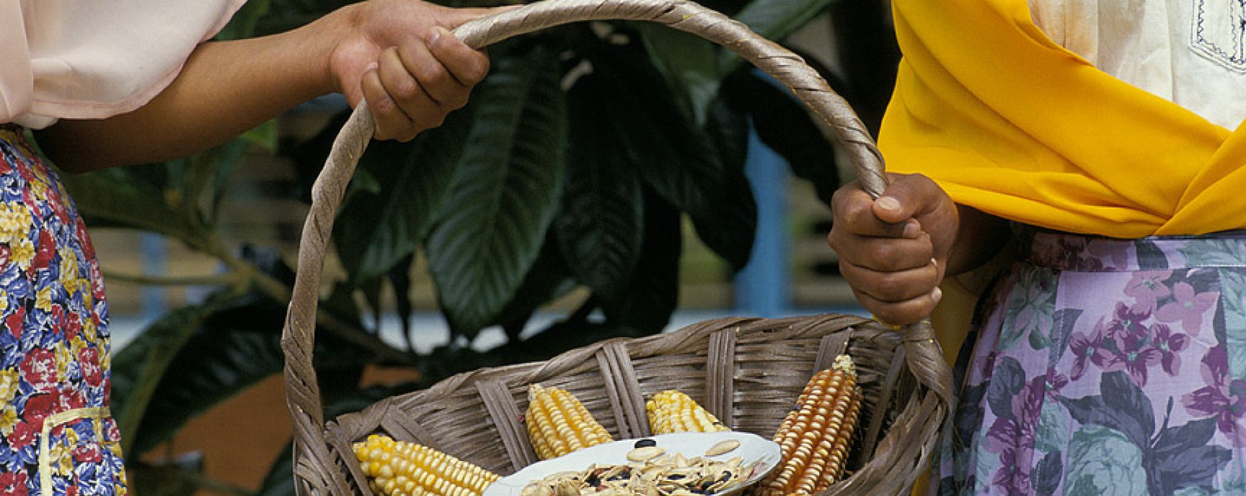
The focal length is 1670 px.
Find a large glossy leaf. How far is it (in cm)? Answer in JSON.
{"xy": [500, 190], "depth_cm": 135.4}
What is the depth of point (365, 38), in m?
0.889
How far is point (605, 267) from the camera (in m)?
1.420
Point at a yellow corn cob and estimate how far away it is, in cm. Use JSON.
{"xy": [560, 423], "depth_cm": 98.7}
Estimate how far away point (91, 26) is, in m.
0.842
